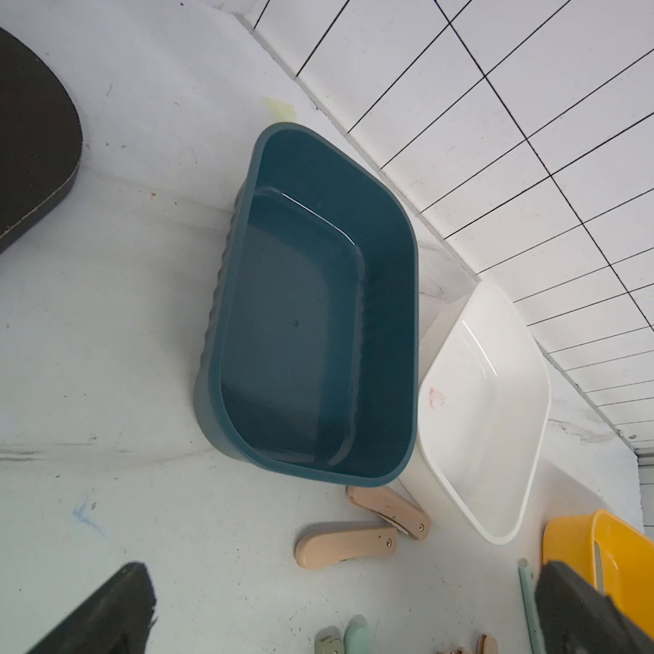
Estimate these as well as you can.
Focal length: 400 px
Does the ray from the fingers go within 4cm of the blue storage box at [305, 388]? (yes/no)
No
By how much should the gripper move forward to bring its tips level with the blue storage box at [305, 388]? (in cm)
22cm
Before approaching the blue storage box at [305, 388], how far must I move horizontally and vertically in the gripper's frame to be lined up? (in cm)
Left by 2cm; down by 8cm
